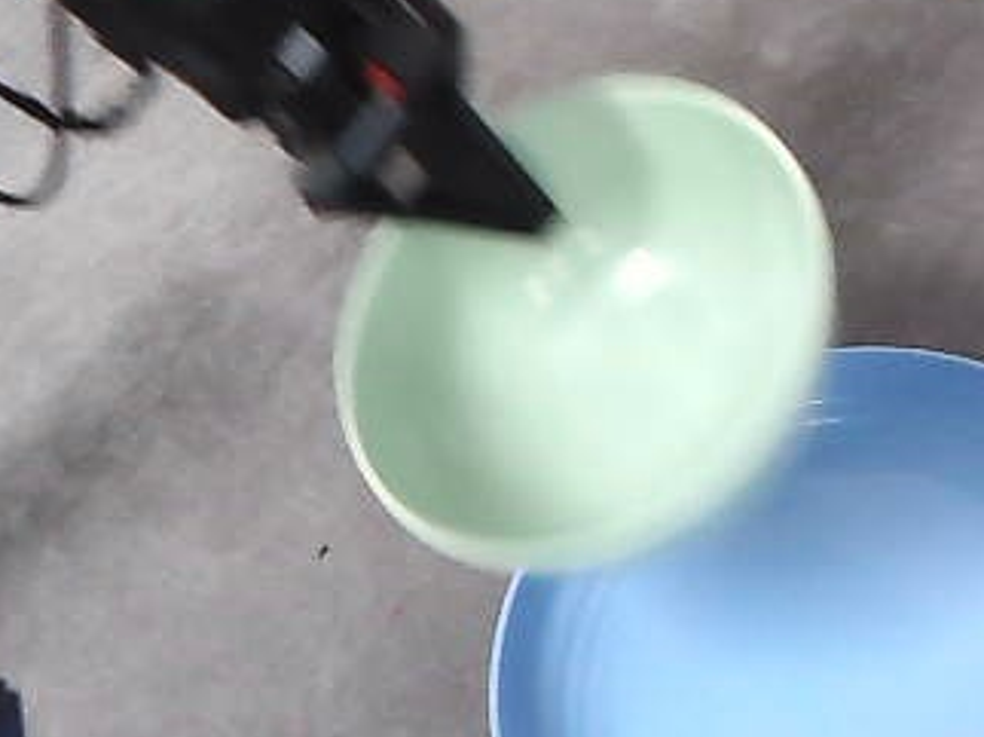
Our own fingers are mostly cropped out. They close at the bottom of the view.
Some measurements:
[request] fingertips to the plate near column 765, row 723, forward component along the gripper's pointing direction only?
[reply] 9.0in
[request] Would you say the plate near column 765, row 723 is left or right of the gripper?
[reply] right
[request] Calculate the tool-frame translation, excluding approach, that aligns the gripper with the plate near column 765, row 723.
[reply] 2.6in right and 6.2in down
